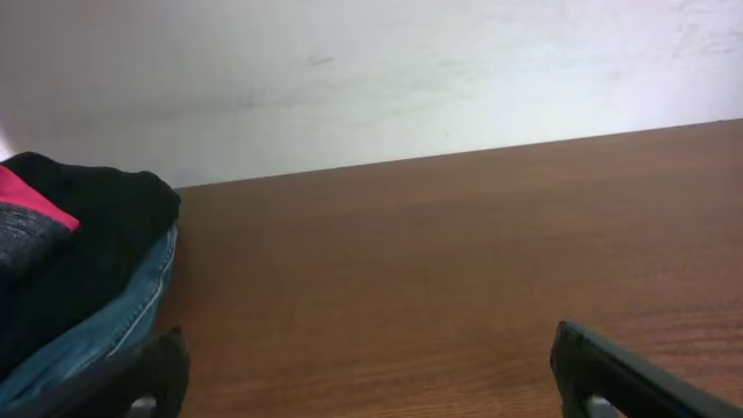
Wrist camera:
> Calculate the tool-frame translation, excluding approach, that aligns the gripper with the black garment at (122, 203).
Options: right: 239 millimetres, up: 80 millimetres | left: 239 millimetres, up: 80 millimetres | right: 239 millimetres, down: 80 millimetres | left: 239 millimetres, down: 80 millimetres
left: 239 millimetres, down: 80 millimetres
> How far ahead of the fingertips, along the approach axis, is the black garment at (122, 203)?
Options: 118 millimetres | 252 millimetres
252 millimetres
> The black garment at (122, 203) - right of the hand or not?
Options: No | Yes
No
